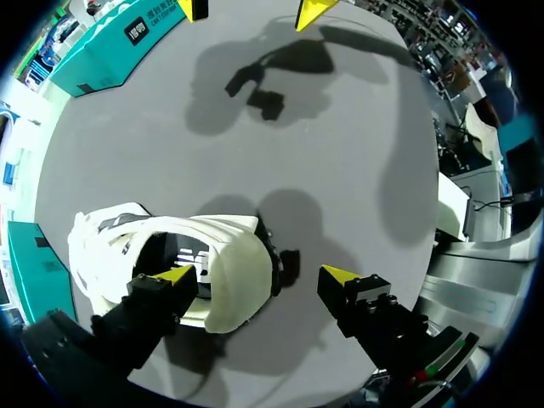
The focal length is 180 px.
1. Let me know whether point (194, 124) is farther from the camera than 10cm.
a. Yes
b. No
a
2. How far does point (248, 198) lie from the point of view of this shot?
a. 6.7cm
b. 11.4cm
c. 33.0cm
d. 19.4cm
d
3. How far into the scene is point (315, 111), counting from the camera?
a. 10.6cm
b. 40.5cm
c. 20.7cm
c
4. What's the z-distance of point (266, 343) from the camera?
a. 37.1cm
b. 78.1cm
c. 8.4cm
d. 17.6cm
d
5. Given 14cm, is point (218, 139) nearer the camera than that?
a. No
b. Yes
a
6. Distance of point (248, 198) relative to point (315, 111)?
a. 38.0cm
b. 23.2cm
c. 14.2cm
c
